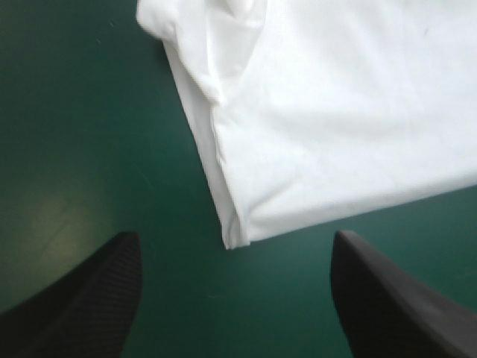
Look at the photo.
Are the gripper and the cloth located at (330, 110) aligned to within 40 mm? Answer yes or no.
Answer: no
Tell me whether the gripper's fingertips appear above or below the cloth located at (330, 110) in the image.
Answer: below
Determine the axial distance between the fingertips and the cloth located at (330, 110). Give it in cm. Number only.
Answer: 14.5
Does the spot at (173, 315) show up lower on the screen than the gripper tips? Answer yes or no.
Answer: yes
